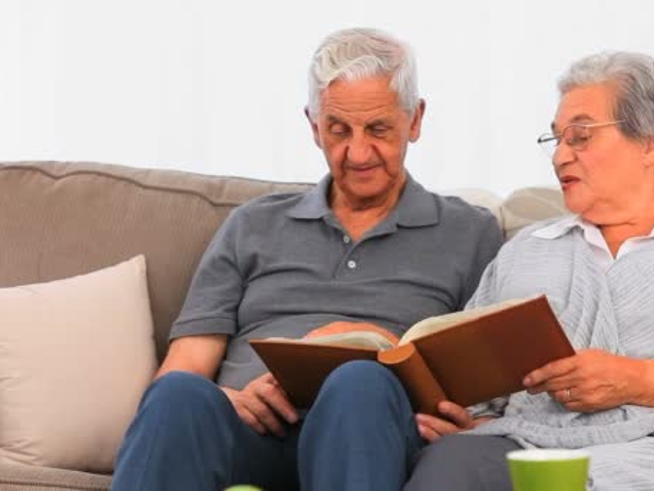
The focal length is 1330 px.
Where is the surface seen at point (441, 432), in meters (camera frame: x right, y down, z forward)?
(0.19, 0.31, 2.18)

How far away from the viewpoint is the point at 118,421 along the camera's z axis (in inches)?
101

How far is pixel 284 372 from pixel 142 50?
200 cm

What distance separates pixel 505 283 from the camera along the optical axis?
2.42m

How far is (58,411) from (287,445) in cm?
48

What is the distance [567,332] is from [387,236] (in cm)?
48

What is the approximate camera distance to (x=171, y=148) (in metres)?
3.92

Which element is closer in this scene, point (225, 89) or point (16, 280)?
point (16, 280)

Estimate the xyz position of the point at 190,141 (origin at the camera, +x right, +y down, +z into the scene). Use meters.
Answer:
(-0.40, -0.30, 3.92)

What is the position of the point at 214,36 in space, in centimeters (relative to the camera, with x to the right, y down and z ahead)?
(-33, -61, 389)

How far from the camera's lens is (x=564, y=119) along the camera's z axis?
241 cm

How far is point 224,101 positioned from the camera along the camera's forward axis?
3.89m

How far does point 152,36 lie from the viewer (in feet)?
12.8

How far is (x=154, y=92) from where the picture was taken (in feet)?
12.9

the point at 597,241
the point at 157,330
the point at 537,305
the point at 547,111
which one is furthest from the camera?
the point at 547,111

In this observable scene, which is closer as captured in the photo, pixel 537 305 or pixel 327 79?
pixel 537 305

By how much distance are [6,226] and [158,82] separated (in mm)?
1147

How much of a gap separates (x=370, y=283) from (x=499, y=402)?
0.38m

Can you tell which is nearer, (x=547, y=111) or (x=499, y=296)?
(x=499, y=296)

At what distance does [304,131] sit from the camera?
12.6ft

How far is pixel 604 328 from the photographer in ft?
7.36

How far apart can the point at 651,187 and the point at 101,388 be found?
110 centimetres

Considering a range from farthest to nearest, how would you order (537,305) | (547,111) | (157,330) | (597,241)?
(547,111) → (157,330) → (597,241) → (537,305)
